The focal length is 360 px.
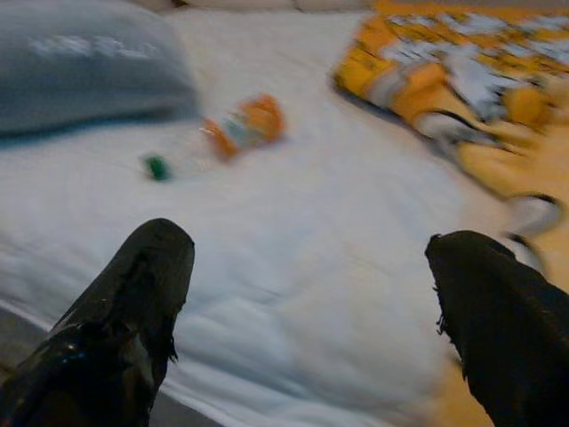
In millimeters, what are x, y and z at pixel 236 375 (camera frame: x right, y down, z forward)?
(-40, 134, 293)

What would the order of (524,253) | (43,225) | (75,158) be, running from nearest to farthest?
(524,253)
(43,225)
(75,158)

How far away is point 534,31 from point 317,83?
1.745 feet

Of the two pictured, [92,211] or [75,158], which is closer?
[92,211]

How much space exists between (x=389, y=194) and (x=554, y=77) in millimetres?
263

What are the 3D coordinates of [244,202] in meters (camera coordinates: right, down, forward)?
(-0.043, -0.009, 0.386)

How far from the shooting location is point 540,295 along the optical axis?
66mm

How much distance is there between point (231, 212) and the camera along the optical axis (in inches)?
14.76

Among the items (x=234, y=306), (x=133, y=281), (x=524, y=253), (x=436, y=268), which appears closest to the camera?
(x=133, y=281)

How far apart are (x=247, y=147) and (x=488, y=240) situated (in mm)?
384

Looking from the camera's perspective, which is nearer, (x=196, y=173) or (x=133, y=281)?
(x=133, y=281)

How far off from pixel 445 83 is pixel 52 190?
478 millimetres

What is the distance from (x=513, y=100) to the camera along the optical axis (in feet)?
1.313

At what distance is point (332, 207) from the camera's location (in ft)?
1.205

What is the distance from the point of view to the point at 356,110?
1.766ft

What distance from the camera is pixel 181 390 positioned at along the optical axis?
1.022 feet

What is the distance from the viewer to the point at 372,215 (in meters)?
0.354

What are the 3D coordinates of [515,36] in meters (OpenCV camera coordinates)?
(0.492, -0.372, 0.769)

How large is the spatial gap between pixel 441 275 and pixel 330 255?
0.229 metres

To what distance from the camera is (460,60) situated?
1.450 feet

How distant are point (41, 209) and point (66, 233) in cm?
5.7

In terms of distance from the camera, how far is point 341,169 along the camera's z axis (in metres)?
0.418

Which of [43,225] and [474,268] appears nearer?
[474,268]
